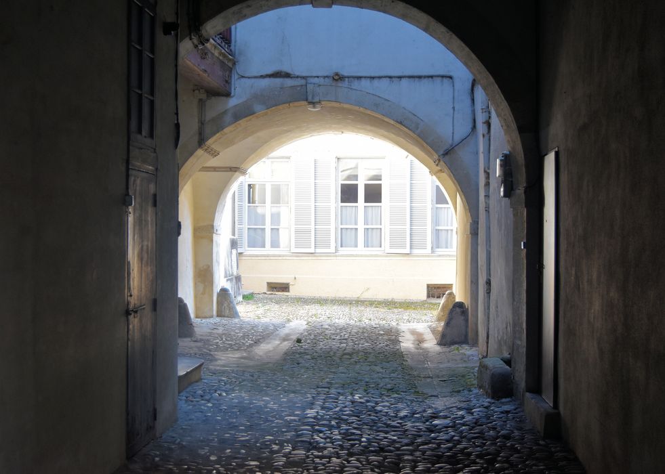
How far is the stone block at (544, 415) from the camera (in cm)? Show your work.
Edge pixels: (524, 398), (560, 433)
True size: about 34.3 cm
Size in the image = sqrt((560 - 524)^2 + (433 - 398)^2) = 50 px
Focal length: about 710 px
Distance = focal length * true size / size in the image = 710 * 34.3 / 50 = 487.1 cm
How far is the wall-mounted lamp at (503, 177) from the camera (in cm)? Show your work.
Edge pixels: (502, 152), (506, 198)
True size: about 39.0 cm
Size in the image = sqrt((506 - 502)^2 + (198 - 152)^2) = 46 px
Distance = focal length * true size / size in the image = 710 * 39.0 / 46 = 602.0 cm
